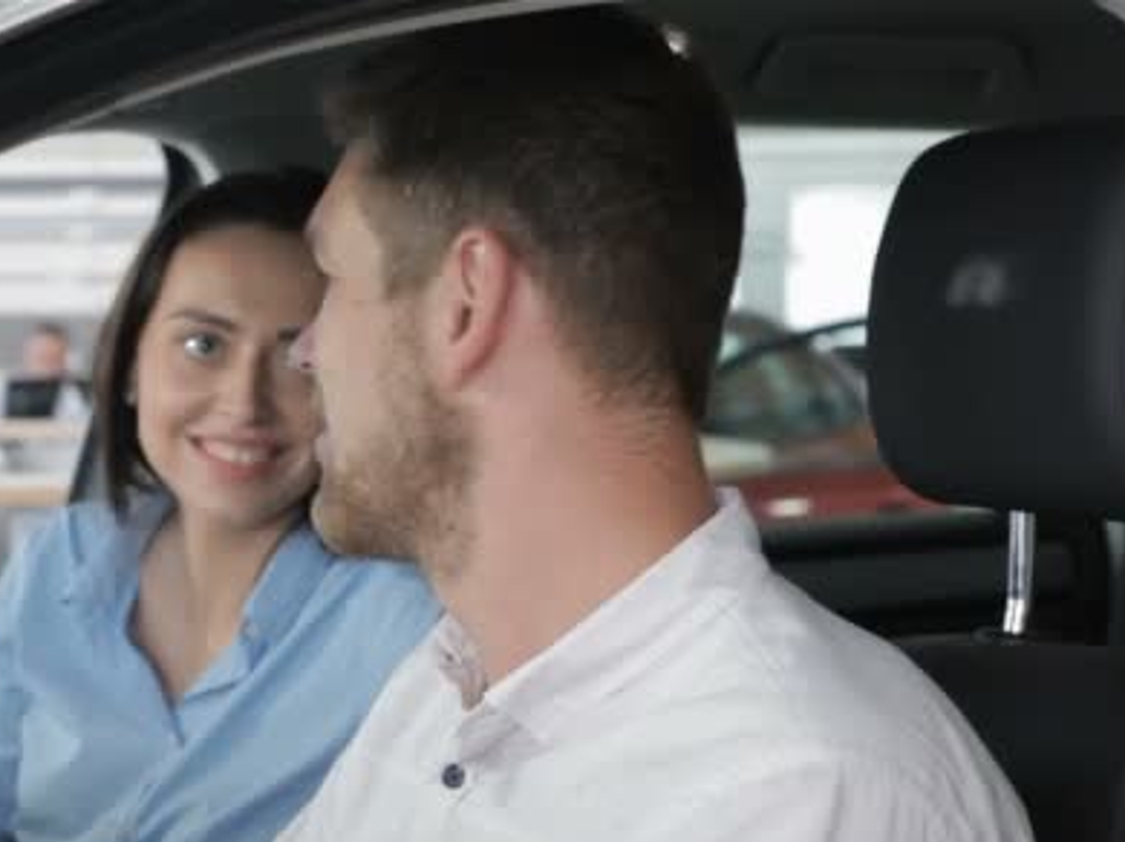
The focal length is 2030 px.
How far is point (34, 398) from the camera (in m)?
7.988
